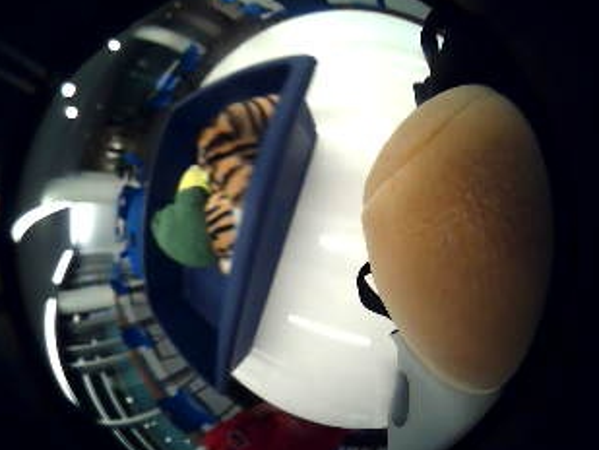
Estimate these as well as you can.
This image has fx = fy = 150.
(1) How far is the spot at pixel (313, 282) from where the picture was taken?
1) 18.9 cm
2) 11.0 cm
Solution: 1
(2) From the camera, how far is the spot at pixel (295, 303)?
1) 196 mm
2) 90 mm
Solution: 1
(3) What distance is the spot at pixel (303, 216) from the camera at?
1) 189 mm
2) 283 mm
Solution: 1
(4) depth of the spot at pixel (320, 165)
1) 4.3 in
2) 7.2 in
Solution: 2
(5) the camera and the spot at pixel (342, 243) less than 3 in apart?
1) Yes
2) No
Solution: 2
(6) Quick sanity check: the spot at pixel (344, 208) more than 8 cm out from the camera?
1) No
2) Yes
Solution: 2
